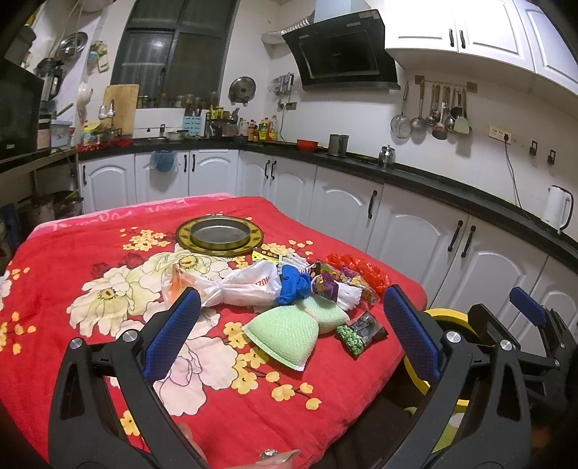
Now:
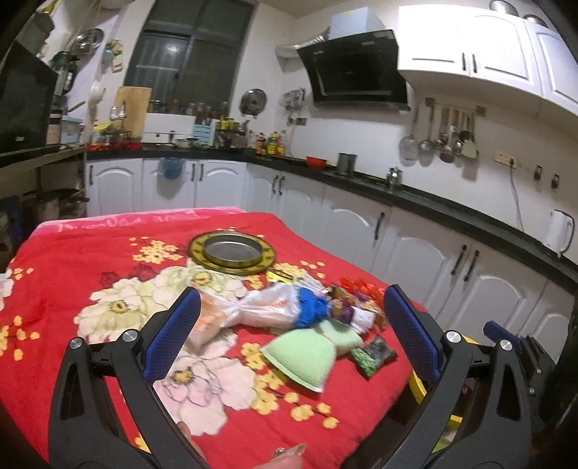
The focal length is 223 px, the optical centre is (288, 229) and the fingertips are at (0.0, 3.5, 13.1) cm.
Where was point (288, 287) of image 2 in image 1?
[270, 264]
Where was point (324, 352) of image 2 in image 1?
[307, 329]
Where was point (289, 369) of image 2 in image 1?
[270, 348]
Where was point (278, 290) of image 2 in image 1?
[260, 267]
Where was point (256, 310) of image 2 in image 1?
[237, 289]
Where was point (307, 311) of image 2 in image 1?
[288, 287]
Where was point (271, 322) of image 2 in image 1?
[253, 300]
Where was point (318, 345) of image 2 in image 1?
[301, 322]
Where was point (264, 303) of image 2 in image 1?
[245, 281]
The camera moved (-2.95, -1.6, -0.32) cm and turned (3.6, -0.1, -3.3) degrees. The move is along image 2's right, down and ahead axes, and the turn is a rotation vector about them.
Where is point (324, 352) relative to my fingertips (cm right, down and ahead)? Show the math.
In image 1: (307, 329)
Lens distortion: too large to triangulate
Estimated depth: about 23.6 cm
Right of the camera: about 4.3 cm
Down from the camera: about 14.8 cm
From the fingertips = (right, down, depth) - fingertips = (4.3, 14.8, 23.6) - (0.0, 3.5, 13.1) = (4.3, 11.3, 10.5) cm
Between the fingers? no
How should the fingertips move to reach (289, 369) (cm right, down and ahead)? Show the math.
In image 1: (270, 348)
Lens distortion: too large to triangulate
Estimated depth: about 21.4 cm
Right of the camera: about 0.0 cm
Down from the camera: about 15.7 cm
From the fingertips = (right, down, depth) - fingertips = (0.0, 15.7, 21.4) - (0.0, 3.5, 13.1) = (0.0, 12.2, 8.3) cm
Between the fingers? no
